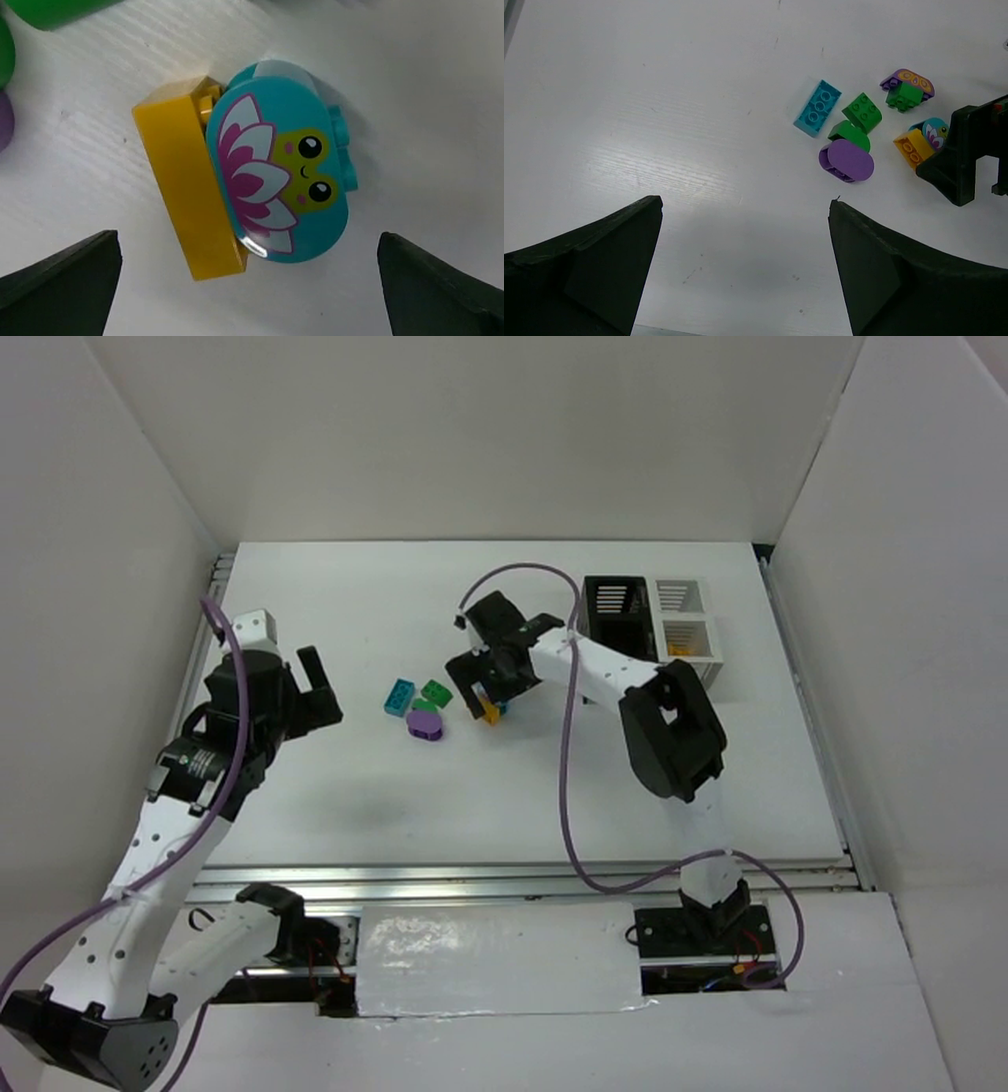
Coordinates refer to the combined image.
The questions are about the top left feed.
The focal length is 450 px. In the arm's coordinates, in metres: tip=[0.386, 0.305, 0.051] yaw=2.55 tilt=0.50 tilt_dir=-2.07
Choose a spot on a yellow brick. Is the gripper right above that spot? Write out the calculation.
Yellow brick: at (185, 194)
Where the gripper would land: (247, 241)
Gap right in the picture ≈ -0.020 m
Gap up in the picture ≈ 0.017 m
Picture right, in the arm's axes = (cos(yaw), sin(yaw)) = (cos(2.55), sin(2.55)) = (-0.830, 0.558)
Picture up, in the arm's axes = (-sin(yaw), cos(yaw)) = (-0.558, -0.830)
Move = gap right · picture right + gap up · picture up = -0.020 · (-0.830, 0.558) + 0.017 · (-0.558, -0.830) = (0.007, -0.025) m
New position = tip + move = (0.386, 0.305) + (0.007, -0.025) = (0.393, 0.280) m
Length of the move = √(0.007² + (-0.025)²) = 0.026 m
Lined up (within 0.02 m)? 0.026 ≥ 0.02, so no
